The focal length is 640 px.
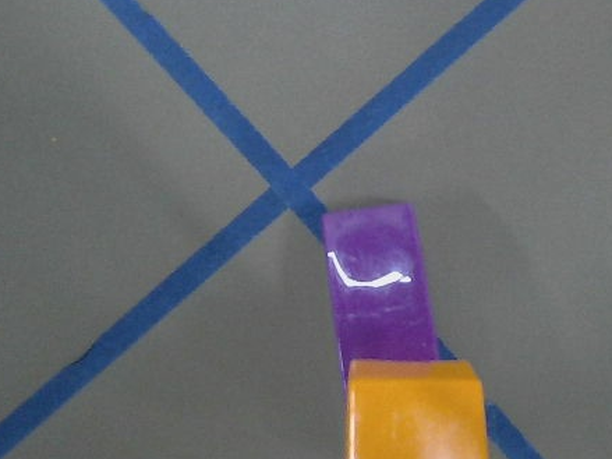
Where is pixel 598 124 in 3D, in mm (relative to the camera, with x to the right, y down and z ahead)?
(106, -38, 225)

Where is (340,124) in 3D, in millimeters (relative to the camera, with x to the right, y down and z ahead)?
(13, -38, 231)

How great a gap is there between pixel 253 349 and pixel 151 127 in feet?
0.288

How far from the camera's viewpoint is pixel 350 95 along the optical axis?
23.0 centimetres

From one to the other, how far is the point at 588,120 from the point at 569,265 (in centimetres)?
5.3

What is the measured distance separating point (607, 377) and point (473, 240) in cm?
7.1

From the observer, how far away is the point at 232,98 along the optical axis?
0.233 meters

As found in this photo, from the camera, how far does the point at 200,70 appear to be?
0.233m

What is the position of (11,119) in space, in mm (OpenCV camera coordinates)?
(-104, -39, 238)

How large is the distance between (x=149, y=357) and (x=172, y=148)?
0.076 meters

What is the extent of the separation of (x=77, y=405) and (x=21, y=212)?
0.072m

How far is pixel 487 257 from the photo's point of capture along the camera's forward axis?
0.757ft

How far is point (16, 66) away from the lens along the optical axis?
23.7cm

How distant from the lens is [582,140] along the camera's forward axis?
226 millimetres

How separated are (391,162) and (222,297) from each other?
0.256 ft

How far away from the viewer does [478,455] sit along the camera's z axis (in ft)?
0.465

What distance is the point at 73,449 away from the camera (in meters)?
0.244

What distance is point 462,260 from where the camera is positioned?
0.759ft
